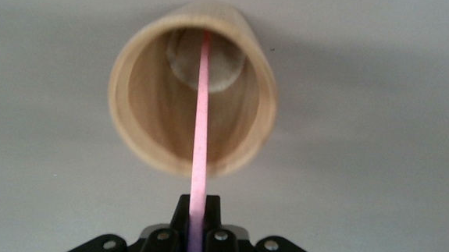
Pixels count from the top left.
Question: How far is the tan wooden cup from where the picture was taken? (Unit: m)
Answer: approximately 0.201 metres

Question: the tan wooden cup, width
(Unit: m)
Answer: approximately 0.084 metres

